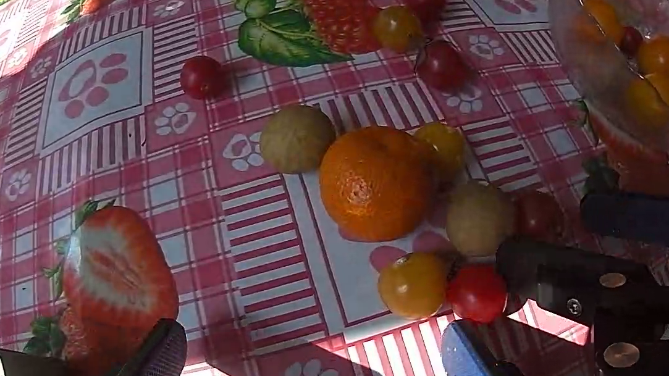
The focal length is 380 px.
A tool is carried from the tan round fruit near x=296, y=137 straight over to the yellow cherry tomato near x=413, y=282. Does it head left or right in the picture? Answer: right
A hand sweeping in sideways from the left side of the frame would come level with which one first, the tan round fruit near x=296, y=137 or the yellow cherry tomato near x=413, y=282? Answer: the tan round fruit
